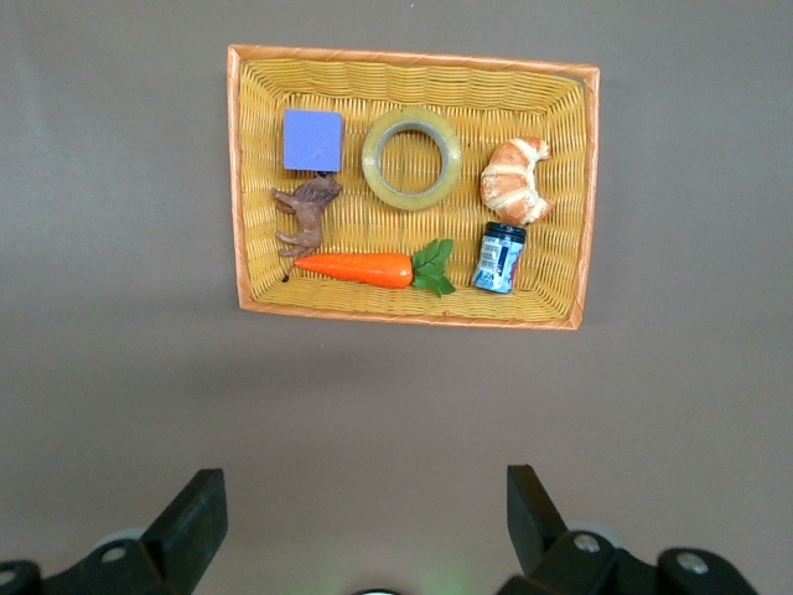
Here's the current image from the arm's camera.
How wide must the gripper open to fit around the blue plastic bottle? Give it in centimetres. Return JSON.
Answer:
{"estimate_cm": 4.3}
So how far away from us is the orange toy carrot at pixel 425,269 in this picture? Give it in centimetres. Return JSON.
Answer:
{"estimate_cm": 56.9}
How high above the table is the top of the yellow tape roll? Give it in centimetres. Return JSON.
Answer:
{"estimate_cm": 4.8}
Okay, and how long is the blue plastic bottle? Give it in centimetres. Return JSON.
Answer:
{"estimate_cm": 7.8}
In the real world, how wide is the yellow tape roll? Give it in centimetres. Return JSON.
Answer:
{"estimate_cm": 11.1}
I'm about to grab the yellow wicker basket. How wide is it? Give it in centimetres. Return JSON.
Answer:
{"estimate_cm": 39.5}
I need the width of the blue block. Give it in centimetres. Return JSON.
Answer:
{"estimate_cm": 6.0}
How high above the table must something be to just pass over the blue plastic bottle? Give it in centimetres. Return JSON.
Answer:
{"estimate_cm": 5.0}
